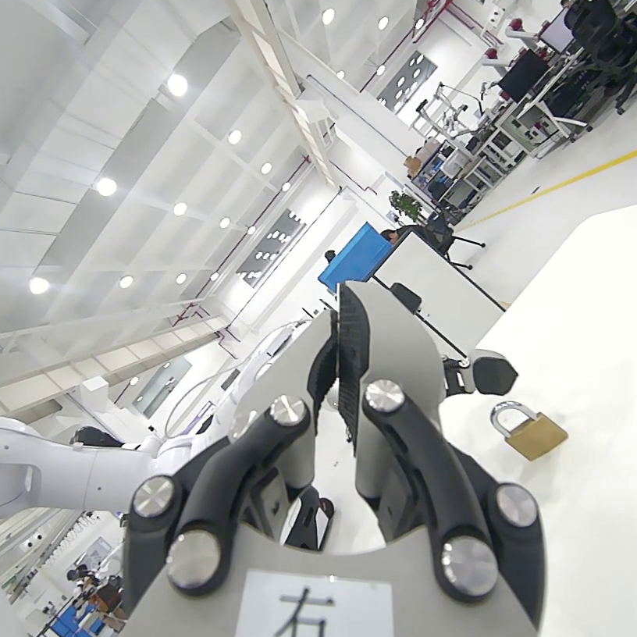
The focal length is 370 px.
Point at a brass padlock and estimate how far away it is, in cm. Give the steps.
Pixel: (535, 436)
Opposite edges: (511, 446), (538, 413)
Size in the image = √((538 − 511)² + (446 − 413)²) = 43 px
True size ≈ 4.1 cm
Distance = focal length × true size / size in the image = 370 × 4.1 / 43 = 35.3 cm
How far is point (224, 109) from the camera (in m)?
4.545
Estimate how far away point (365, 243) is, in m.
2.489
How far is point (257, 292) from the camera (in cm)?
647.1
